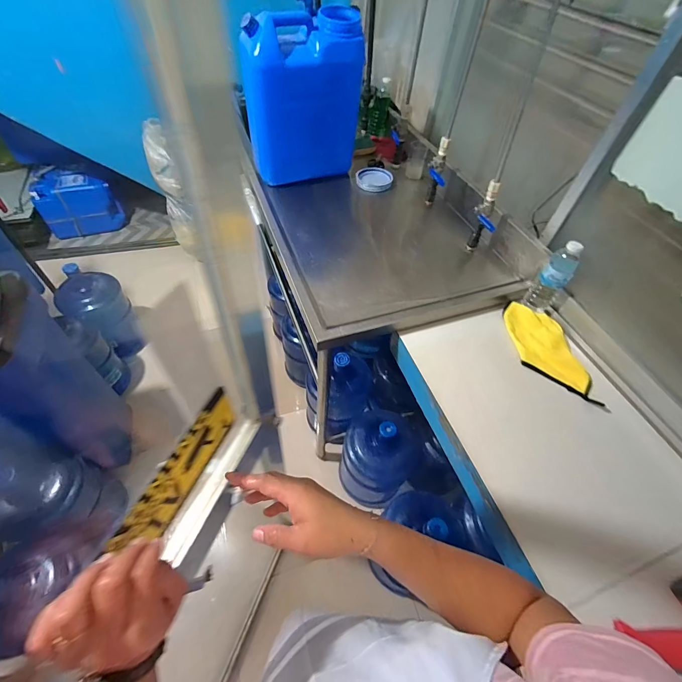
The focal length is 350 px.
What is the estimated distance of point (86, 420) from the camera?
1.120 meters

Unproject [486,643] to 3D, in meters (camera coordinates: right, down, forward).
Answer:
(0.130, 0.268, 0.307)

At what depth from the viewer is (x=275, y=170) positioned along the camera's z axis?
108.7 cm

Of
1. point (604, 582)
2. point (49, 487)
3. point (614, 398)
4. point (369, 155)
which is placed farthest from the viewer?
point (369, 155)

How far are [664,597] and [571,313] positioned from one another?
0.576 meters

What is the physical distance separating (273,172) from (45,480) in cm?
115.5

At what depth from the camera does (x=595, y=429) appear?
75.2cm

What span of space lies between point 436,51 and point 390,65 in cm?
41.1

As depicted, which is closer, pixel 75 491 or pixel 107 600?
pixel 107 600

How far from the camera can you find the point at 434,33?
1132mm

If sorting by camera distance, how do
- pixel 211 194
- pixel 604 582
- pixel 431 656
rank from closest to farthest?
pixel 211 194 → pixel 431 656 → pixel 604 582

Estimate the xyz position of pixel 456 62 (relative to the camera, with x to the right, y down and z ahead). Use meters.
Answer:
(0.367, -0.889, 1.101)

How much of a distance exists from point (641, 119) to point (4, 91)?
255.3cm

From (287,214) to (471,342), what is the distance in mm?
663

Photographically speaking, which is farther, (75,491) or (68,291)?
(68,291)

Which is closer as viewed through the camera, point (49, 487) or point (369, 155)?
point (49, 487)

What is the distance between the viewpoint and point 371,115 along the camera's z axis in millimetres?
1390

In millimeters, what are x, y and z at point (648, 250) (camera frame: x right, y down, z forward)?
(782, -230, 880)

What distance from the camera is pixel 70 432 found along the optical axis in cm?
106.5

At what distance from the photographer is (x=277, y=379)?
71.46 inches

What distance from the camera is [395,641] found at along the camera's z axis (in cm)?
34.6

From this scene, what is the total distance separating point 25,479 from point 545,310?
1.535 metres

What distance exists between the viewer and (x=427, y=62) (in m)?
1.203
